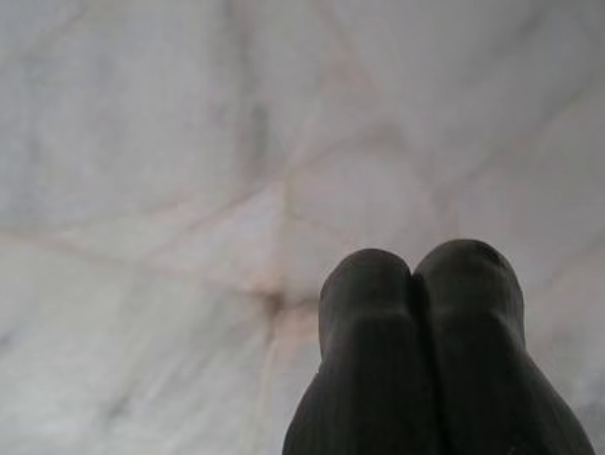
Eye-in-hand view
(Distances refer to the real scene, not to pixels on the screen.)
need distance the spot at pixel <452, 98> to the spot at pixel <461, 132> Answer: Around 1.5 in.
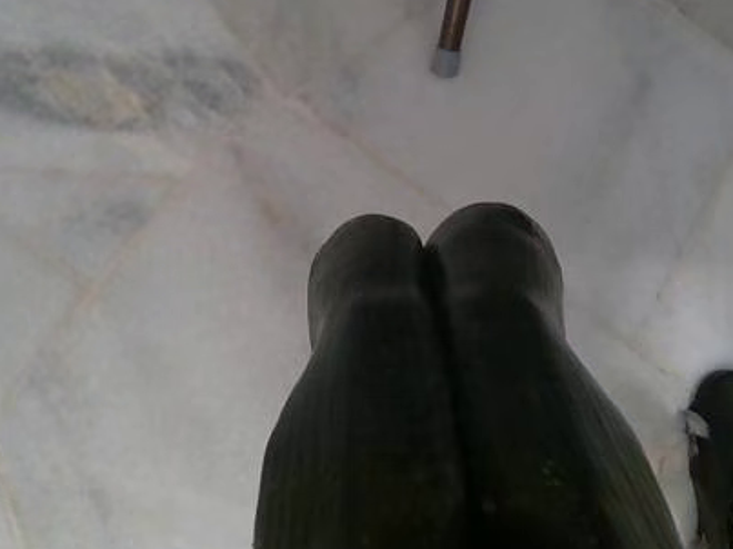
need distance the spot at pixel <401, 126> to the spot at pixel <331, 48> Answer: Around 3.6 in.
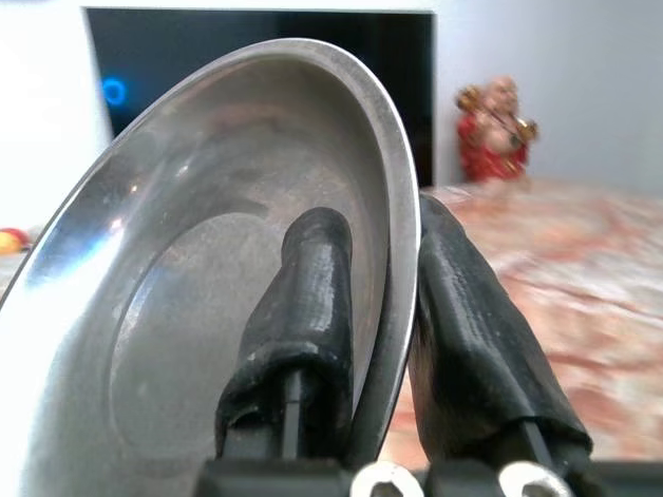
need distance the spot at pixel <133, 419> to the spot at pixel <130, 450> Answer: Around 0.4 in.
